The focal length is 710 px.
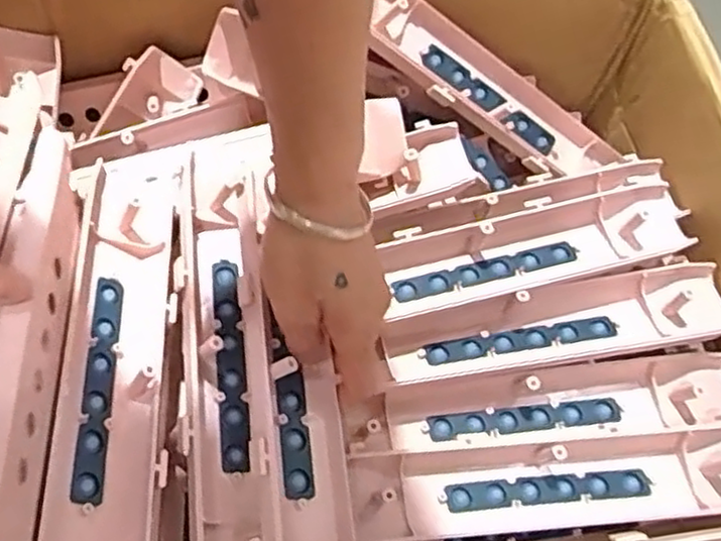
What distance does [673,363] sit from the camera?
0.506 meters

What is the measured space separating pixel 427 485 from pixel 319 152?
22.9cm

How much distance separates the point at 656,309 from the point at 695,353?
0.037 metres

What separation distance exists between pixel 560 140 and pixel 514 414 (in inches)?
9.04

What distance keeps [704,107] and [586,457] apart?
25.3 centimetres

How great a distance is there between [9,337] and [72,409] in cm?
5.6

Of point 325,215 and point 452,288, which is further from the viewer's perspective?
point 452,288

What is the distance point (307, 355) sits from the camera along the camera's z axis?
37.4 centimetres

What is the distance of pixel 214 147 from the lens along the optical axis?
19.16 inches

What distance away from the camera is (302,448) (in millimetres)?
388

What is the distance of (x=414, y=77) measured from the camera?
51.5cm

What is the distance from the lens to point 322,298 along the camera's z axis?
1.148 ft

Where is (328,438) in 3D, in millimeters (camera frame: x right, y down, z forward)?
(-18, 94, 395)

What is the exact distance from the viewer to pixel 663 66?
0.560 metres

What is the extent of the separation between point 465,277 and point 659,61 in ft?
0.752

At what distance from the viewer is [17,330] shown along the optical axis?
12.20 inches

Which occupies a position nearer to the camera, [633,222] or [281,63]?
[281,63]

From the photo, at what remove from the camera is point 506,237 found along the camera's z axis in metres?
0.506

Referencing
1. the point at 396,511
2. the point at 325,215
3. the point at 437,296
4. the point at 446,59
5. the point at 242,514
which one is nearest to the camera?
the point at 325,215

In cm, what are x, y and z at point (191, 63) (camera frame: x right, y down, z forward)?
(-12.7, -15.5, 52.2)

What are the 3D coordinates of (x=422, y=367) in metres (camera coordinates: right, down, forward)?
(0.039, 0.064, 0.471)

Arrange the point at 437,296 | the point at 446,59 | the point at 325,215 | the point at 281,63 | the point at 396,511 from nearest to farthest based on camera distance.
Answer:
the point at 281,63
the point at 325,215
the point at 396,511
the point at 437,296
the point at 446,59
